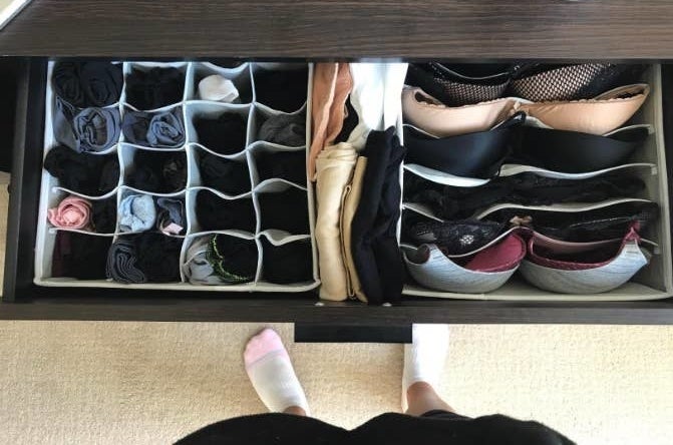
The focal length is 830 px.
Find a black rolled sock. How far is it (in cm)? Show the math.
Location: (83, 170)
Edge pixels: (44, 160), (118, 179)
Apparent size = √((118 - 44)² + (179 - 160)²) = 76 px
Actual size ≈ 9.5 cm
Distance = focal length × actual size / apparent size = 830 × 9.5 / 76 = 103.8 cm
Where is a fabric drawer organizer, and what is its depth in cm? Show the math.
Location: (197, 182)
Edge pixels: (40, 200), (305, 176)
Apparent size = √((305 - 40)² + (200 - 176)²) = 266 px
Actual size ≈ 33.1 cm
Distance = focal length × actual size / apparent size = 830 × 33.1 / 266 = 103.3 cm
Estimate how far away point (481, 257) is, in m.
1.003
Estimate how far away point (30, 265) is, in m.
1.003
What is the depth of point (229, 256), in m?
1.032
